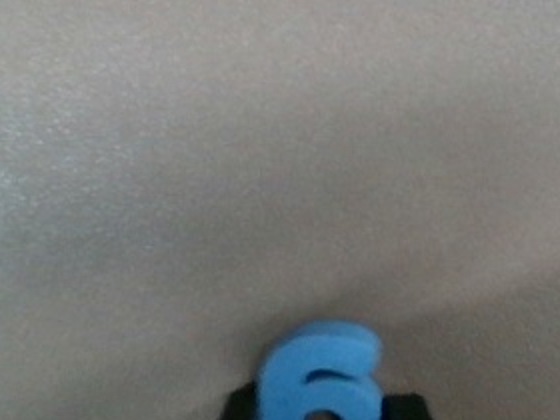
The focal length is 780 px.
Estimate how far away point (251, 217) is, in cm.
15.3
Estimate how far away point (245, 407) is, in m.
0.151
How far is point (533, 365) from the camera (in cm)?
15.4
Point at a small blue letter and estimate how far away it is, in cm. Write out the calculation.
Location: (317, 399)
Edges: (257, 406), (381, 406)
Apparent span = 381 − 257 = 124 px
Real span ≈ 2.4 cm
Distance = focal length × real span / apparent span = 780 × 2.4 / 124 = 15.1 cm
